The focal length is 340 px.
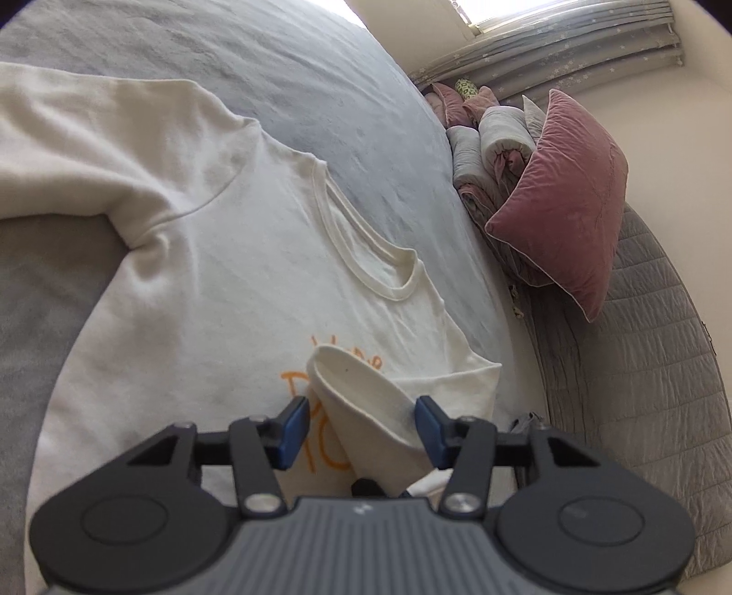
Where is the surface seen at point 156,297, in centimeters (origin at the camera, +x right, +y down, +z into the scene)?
(-8.6, -1.0, 12.4)

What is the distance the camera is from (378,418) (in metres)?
0.16

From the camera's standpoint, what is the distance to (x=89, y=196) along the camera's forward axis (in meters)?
0.10

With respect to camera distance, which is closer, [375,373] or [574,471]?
[574,471]

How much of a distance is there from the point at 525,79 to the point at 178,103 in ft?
8.17

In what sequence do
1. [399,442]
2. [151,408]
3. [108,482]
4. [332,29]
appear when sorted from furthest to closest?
[332,29] > [399,442] > [151,408] > [108,482]

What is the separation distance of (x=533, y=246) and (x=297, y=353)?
2.535 feet

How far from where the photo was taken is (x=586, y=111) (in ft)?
2.55

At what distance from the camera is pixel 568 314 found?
1.00 m

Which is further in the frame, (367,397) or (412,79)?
(412,79)

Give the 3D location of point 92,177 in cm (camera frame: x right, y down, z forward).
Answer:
(-11.0, -5.9, 9.8)

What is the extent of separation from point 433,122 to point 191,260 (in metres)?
1.22

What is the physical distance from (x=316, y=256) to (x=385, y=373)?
0.347 ft

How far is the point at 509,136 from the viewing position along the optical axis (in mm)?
810

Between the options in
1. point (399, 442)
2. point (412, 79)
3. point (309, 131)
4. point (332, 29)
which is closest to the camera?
point (399, 442)

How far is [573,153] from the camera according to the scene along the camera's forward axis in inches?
28.43

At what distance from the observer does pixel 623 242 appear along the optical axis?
104.8 centimetres

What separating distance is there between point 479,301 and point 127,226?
0.58 metres

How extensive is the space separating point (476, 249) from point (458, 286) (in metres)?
0.30

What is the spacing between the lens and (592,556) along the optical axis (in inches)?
1.51

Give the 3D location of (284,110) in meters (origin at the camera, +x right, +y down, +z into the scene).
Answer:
(-0.074, -0.202, 0.275)

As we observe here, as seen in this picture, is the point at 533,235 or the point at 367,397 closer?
the point at 367,397

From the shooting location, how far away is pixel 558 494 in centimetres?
5.7
